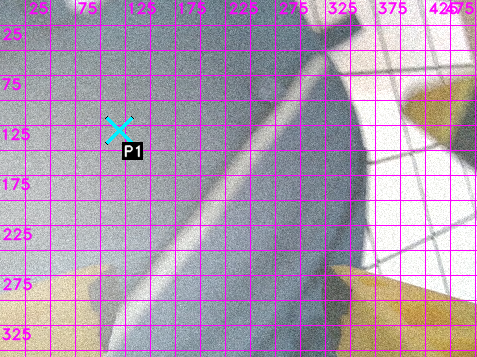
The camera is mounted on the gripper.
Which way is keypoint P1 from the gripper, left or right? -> Left.
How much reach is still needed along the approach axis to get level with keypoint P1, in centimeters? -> 6.9 cm.
